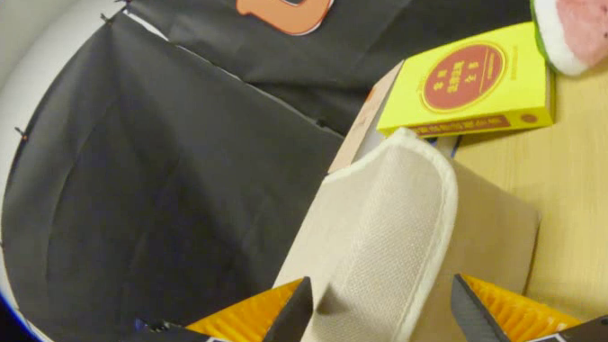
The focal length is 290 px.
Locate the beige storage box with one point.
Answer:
[474, 245]

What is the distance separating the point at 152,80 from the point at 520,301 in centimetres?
144.4

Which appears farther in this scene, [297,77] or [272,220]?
[272,220]

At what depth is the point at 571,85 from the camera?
21.8 centimetres

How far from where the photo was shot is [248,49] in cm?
93.0

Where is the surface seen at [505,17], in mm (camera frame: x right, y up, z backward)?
(388, 365, -403)

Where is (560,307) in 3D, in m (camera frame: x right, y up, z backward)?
(0.190, -0.137, -0.137)

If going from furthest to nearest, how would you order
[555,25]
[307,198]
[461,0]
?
[307,198] > [461,0] > [555,25]

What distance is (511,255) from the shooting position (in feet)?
0.56

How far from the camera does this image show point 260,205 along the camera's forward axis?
1.07 m

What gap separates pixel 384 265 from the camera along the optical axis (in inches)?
5.30

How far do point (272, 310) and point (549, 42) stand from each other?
1.180ft

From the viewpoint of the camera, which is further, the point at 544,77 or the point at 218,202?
the point at 218,202

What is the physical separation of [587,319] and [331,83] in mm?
898

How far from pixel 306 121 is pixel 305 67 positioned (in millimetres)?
258

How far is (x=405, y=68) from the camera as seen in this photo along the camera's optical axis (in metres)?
0.47

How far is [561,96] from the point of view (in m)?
0.23

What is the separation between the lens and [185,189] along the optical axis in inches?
43.22
